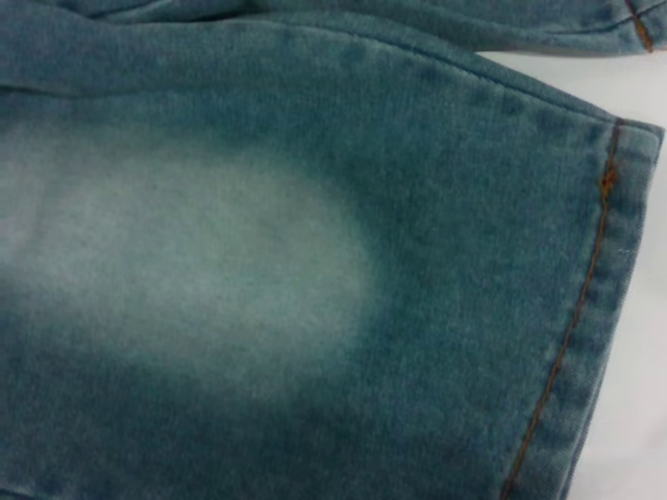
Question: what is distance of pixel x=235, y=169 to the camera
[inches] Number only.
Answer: 9.7

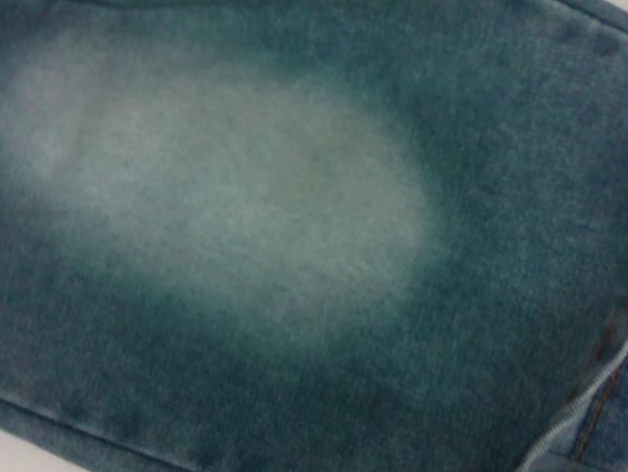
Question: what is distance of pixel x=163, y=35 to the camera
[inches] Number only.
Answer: 9.6

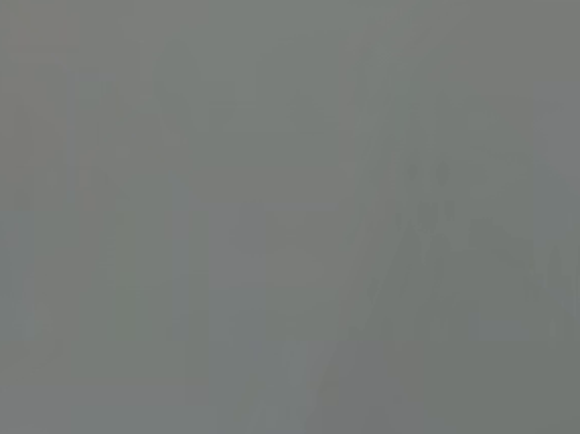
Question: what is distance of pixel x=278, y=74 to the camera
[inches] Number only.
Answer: 16.2

